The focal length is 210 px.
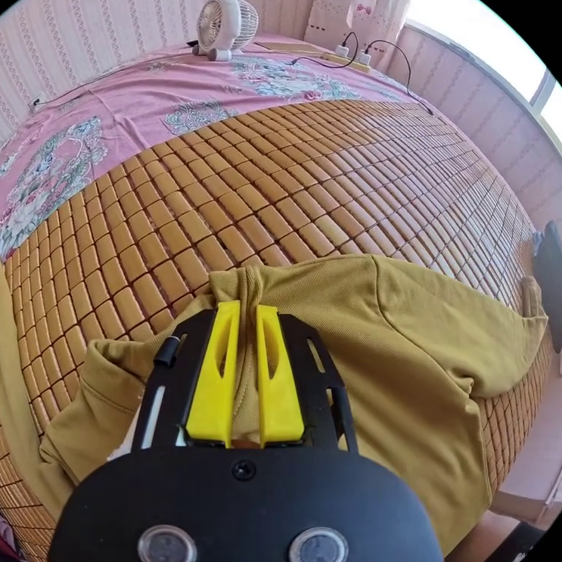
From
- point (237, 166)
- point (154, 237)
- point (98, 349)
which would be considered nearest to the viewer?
point (98, 349)

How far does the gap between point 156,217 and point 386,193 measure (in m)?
0.294

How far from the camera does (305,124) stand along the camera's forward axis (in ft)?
1.009

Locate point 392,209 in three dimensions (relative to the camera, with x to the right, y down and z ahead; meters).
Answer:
(0.148, -0.096, 0.258)

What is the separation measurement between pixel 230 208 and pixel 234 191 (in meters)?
0.025

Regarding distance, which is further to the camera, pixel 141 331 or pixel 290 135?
pixel 290 135

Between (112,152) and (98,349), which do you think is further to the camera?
(112,152)

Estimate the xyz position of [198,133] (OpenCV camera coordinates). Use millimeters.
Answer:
(-116, -228, 266)

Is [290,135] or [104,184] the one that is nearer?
[104,184]

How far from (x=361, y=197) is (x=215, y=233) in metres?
0.185

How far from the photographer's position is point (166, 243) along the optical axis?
0.627 ft

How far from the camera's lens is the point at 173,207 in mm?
208

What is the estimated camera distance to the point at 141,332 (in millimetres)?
158

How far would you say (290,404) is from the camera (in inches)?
2.59

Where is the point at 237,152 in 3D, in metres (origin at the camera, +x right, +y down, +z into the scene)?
(-0.053, -0.174, 0.255)

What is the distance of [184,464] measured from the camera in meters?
0.038

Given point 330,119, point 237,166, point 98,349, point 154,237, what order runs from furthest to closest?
point 330,119 > point 237,166 > point 154,237 > point 98,349

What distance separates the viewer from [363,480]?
3.9 centimetres

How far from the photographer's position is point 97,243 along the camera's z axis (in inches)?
7.12

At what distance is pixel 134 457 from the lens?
0.117 ft

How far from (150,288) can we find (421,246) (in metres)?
0.315

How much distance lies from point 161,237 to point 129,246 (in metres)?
0.037

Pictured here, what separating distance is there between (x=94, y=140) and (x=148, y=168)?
20.8 cm
